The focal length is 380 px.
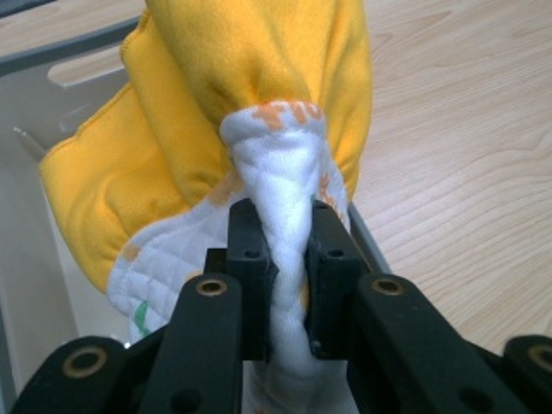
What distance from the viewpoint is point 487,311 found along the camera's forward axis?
0.281 m

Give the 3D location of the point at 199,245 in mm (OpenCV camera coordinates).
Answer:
(-24, 12, 115)

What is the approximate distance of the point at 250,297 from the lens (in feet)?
0.250

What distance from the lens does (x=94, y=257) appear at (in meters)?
0.146

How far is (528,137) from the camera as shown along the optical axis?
13.44 inches

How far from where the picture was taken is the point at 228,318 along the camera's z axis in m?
0.062

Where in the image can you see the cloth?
(263, 78)

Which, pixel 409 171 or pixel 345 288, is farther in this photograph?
pixel 409 171

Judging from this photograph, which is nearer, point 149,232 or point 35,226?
point 149,232

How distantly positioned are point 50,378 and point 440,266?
0.287m

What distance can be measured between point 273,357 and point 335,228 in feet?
0.103

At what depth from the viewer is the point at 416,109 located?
0.343 meters

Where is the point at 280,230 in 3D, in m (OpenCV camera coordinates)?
(0.001, 0.005, 0.079)

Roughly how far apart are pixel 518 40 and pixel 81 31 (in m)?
0.426

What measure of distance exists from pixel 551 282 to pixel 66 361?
0.336 m

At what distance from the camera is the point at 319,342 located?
0.079m

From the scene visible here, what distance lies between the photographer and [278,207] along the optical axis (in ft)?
0.258

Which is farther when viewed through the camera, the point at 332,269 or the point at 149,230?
the point at 149,230
